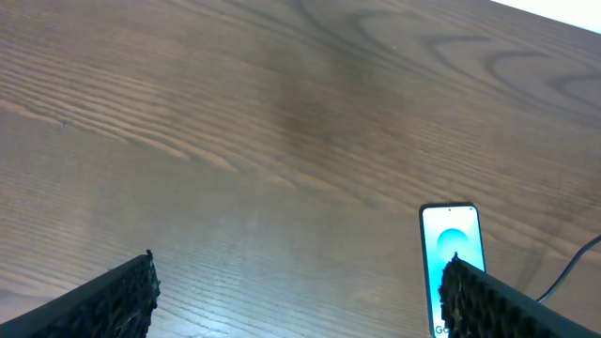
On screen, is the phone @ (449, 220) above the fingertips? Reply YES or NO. YES
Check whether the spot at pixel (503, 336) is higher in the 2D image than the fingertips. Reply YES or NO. NO
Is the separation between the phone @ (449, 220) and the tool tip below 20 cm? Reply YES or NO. NO
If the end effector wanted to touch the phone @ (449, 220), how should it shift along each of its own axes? 18.3 cm right / 15.2 cm down / 24.3 cm forward
